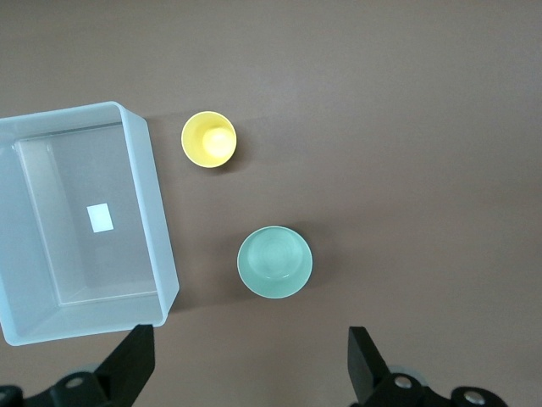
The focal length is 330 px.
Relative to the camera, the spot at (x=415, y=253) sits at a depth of 56 centimeters.
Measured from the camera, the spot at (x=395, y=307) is 58 centimeters away.
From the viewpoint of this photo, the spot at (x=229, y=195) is 55 centimeters away.
